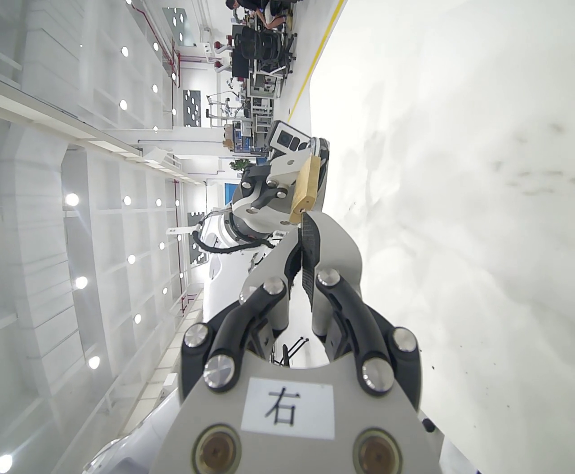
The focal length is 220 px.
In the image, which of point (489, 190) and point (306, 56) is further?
point (306, 56)

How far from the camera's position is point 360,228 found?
1.173 feet

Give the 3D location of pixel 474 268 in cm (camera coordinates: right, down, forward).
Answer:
(15.0, 3.7, 17.2)

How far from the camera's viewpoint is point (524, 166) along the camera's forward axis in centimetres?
13.1

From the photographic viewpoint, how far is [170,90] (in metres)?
5.51

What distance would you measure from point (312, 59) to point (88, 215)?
4.08 metres

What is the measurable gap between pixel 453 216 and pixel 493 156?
0.186 feet

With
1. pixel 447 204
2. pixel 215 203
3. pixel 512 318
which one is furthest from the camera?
pixel 215 203

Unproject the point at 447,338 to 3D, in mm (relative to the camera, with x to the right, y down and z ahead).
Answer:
(152, 112, 202)

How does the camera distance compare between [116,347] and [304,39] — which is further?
[116,347]

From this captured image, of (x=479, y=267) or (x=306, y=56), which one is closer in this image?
(x=479, y=267)

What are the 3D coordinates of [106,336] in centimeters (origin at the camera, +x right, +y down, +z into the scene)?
(-316.0, 192.2, 337.8)

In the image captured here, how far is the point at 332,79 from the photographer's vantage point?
420 mm

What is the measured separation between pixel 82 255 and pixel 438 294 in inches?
172.47

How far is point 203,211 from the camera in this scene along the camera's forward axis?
19.809 ft

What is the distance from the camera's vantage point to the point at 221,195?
240.86 inches

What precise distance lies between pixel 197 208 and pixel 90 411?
15.271 ft

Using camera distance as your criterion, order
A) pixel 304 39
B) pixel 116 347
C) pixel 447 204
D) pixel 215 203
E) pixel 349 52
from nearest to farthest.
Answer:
pixel 447 204 → pixel 349 52 → pixel 304 39 → pixel 116 347 → pixel 215 203

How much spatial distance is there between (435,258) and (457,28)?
0.20 metres

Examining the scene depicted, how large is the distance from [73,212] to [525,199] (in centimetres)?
434.2

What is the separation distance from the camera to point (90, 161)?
3221 millimetres

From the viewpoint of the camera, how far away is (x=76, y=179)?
9.690 feet

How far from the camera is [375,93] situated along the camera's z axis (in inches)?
11.29
